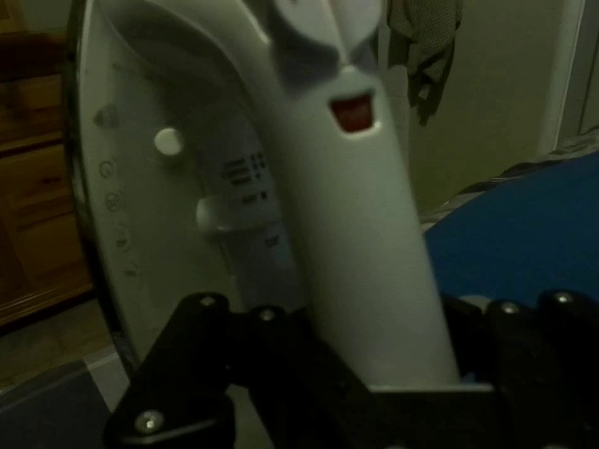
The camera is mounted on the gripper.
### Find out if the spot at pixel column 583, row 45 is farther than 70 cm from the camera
yes

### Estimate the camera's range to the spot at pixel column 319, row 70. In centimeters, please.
11.2 cm

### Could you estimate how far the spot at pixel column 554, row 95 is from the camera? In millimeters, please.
1270 mm

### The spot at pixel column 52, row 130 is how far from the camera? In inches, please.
54.8 in

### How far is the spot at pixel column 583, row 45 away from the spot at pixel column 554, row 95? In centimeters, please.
13.4 cm

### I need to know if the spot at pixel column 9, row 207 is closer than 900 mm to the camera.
no

